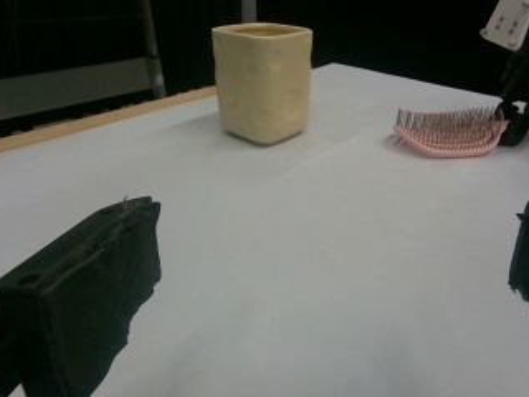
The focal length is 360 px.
Q: The cup width?
A: 9.7 centimeters
Q: depth of the cup
A: 32.7 centimeters
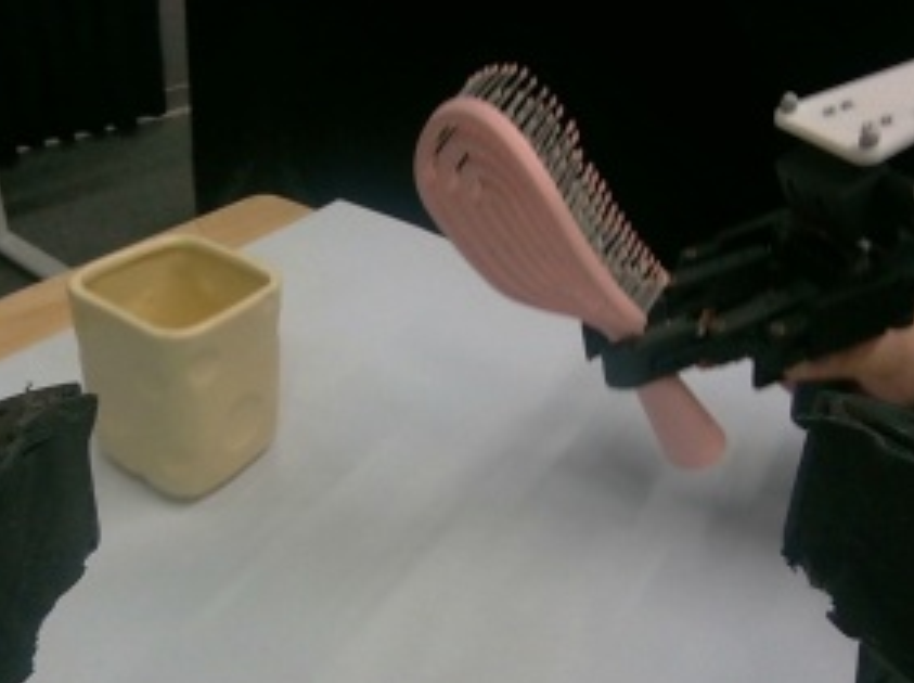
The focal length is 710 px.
Q: depth of the cup
A: 39.4 centimeters
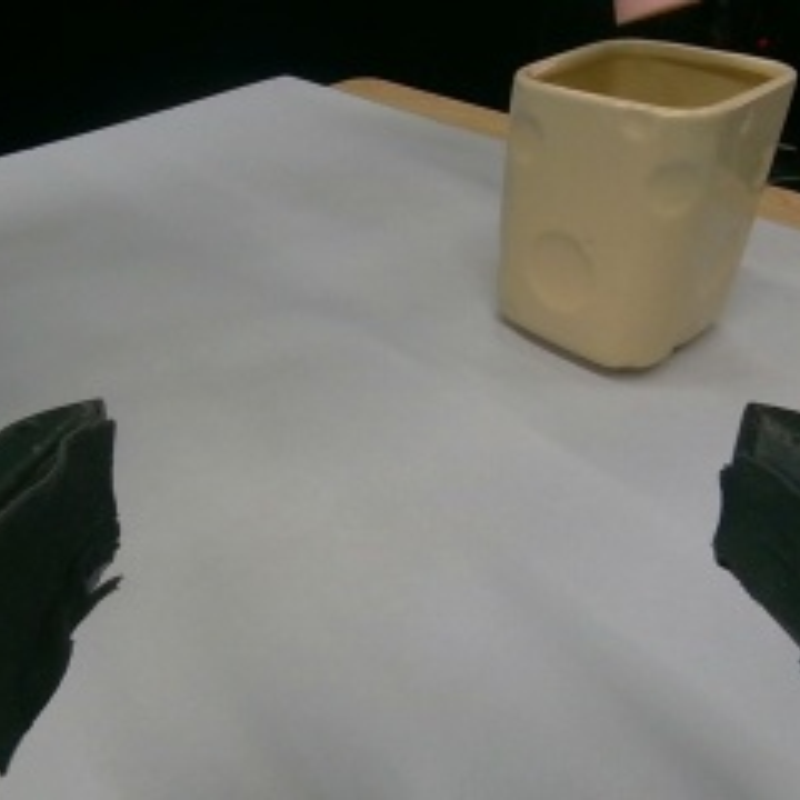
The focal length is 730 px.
Q: depth of the pale yellow square cup
A: 23.5 centimeters
